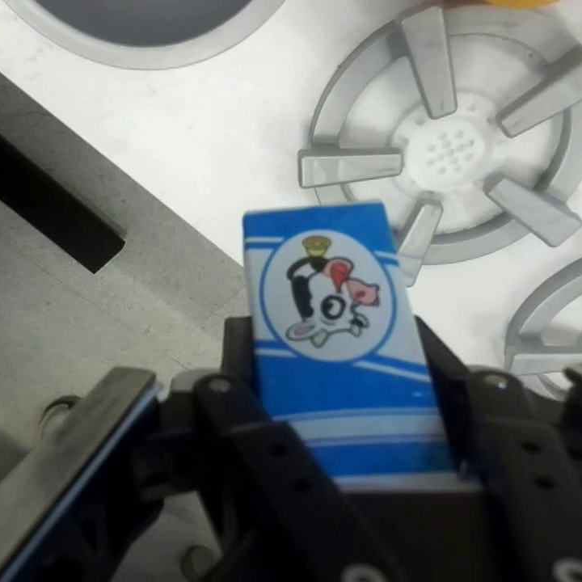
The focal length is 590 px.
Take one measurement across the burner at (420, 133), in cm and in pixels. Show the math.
Actual span ≈ 13.3 cm
Endpoints: (319, 104), (581, 179)
Apparent span = sqrt((581 - 319)^2 + (179 - 104)^2) = 273 px
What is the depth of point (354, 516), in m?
0.077
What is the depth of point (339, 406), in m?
0.131
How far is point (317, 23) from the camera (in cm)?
26.5
